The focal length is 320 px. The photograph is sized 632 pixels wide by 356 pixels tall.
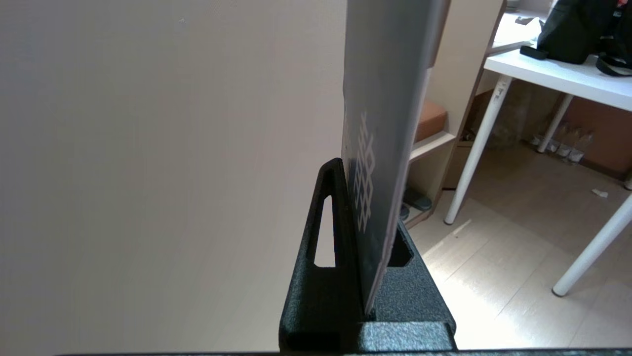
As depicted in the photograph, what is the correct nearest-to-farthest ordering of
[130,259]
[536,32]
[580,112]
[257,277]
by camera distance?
[130,259], [257,277], [536,32], [580,112]

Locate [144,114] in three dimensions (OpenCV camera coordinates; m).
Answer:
(-0.151, -0.061, 0.280)

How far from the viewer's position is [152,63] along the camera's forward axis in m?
0.262

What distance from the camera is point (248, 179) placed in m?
0.387

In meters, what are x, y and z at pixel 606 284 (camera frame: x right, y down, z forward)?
(1.118, 0.383, 1.229)

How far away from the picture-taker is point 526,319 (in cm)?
110.1

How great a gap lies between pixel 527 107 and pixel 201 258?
1.987m

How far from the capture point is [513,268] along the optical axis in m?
1.264

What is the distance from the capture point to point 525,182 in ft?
5.571

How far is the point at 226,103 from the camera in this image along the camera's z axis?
31.8cm

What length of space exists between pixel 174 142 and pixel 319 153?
7.47 inches

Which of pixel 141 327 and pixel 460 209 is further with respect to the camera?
pixel 460 209

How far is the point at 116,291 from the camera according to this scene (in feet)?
1.181

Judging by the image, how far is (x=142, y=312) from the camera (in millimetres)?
399

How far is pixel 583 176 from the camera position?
175.4 centimetres

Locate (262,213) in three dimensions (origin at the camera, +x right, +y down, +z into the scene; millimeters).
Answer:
(-73, 40, 432)

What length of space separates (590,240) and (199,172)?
171.5cm

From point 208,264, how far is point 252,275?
87 millimetres

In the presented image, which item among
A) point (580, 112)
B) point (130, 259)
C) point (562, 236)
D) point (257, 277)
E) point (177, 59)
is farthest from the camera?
point (580, 112)

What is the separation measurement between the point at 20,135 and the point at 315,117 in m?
0.276

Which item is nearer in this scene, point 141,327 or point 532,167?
point 141,327

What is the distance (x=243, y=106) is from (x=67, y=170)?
0.539 ft

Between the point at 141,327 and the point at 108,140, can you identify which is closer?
the point at 108,140
